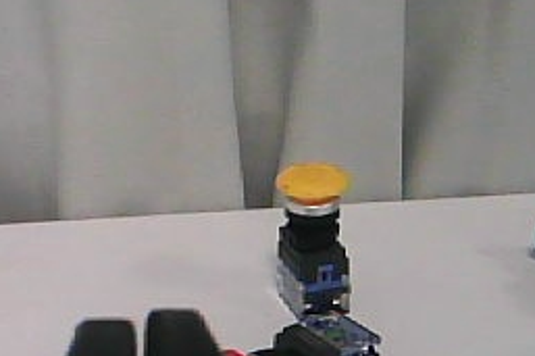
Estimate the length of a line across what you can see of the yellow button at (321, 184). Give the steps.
True size ≈ 3.6 cm
Edges: (277, 184), (348, 184)
Apparent size = 348 − 277 = 71 px
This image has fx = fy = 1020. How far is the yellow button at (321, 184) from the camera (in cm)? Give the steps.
Depth = focal length × true size / apparent size = 1020 × 3.6 / 71 = 51.7 cm
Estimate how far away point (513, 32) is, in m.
0.63
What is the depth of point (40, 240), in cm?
65.4
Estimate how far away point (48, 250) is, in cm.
64.1
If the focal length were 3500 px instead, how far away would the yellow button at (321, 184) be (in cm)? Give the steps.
Depth = focal length × true size / apparent size = 3500 × 3.6 / 71 = 177.5 cm
